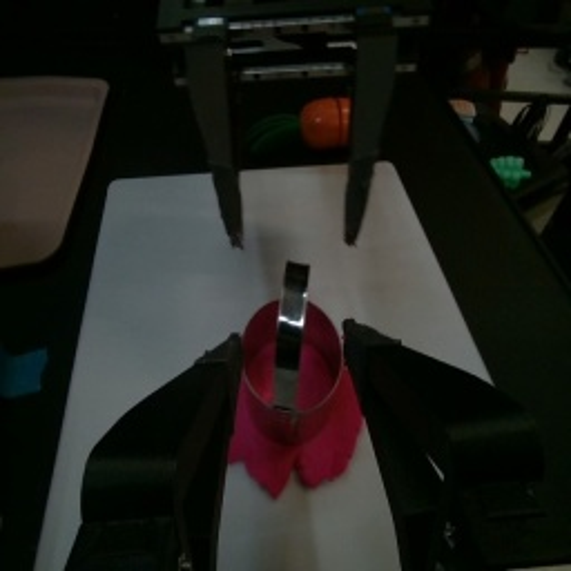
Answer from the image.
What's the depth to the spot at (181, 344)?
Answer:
It's roughly 24.8 cm from the lens.
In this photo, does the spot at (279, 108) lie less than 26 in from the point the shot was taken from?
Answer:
Yes
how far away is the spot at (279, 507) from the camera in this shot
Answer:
Looks like 19.9 cm.
